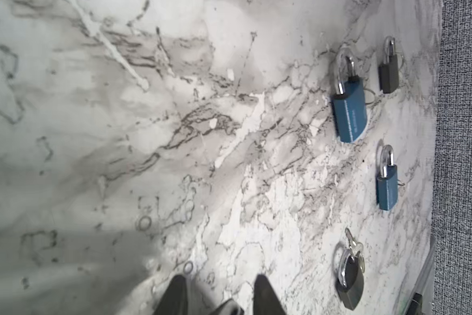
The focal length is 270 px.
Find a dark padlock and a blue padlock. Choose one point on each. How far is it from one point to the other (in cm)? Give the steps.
Dark padlock: pixel (390, 67), depth ≈ 27.2 cm
Blue padlock: pixel (387, 175), depth ≈ 29.4 cm
Gap in the image plane ≈ 10.5 cm
Depth gap = 29.4 - 27.2 = 2.2 cm
Total distance = √(gap in the image plane² + depth gap²) = √(10.5² + 2.2²) = 10.7 cm
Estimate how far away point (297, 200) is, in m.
0.177
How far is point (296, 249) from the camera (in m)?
0.179
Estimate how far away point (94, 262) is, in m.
0.088
